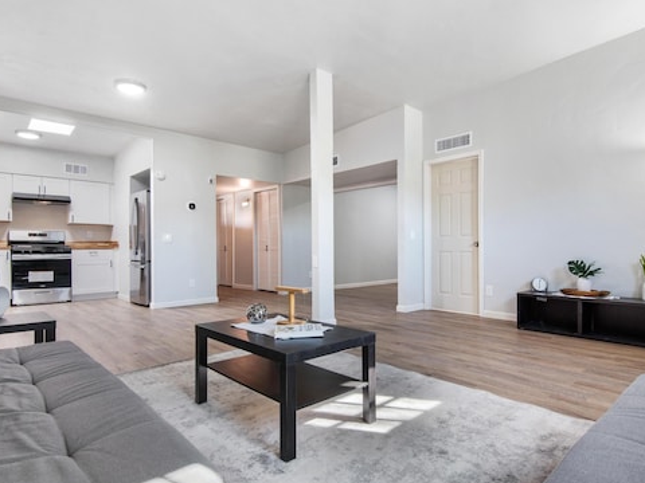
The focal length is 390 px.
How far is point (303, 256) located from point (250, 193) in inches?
73.6

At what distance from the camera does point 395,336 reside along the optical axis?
12.6ft

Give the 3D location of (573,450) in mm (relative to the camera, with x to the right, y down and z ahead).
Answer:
(646, 538, 955)

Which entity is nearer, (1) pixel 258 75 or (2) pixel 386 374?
(2) pixel 386 374

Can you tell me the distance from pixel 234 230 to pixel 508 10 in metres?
7.19

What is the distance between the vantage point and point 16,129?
5.94m

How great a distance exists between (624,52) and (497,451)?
12.9ft

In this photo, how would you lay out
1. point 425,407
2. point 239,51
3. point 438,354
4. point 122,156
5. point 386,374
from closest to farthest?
point 425,407
point 386,374
point 438,354
point 239,51
point 122,156

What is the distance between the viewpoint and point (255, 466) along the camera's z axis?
160cm

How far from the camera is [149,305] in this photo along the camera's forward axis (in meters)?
6.07

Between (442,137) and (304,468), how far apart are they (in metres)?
4.64

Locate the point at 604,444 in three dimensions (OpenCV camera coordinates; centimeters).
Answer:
(74, 53, 97)

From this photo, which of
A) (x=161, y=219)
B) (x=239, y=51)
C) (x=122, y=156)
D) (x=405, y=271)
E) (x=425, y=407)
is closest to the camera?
(x=425, y=407)

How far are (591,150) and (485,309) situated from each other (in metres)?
2.09

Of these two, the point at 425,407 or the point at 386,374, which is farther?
the point at 386,374

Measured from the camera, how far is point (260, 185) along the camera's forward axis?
27.0 feet

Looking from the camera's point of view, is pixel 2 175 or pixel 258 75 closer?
pixel 258 75

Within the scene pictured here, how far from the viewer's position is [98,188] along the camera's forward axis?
7.62 metres

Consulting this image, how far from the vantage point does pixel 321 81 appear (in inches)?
170

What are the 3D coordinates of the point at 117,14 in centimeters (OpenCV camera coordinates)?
(-163, -182, 332)

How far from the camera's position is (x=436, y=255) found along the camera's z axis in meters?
5.39

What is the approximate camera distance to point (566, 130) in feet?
13.1

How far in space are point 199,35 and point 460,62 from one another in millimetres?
2573
